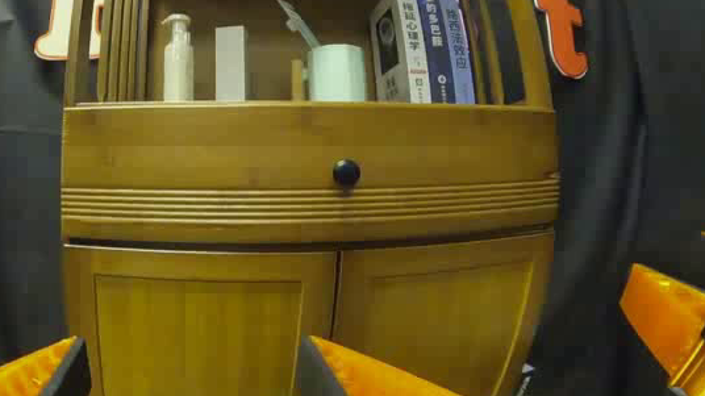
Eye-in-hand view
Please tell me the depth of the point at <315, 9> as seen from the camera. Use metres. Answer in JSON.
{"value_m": 0.679}
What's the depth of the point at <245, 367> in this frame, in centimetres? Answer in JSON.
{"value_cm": 38.6}
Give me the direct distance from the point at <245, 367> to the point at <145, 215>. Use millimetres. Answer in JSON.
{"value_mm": 203}
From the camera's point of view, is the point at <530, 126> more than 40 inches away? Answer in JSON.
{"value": false}
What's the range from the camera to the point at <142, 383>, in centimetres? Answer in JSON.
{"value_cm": 35.6}
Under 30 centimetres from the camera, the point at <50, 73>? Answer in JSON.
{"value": false}
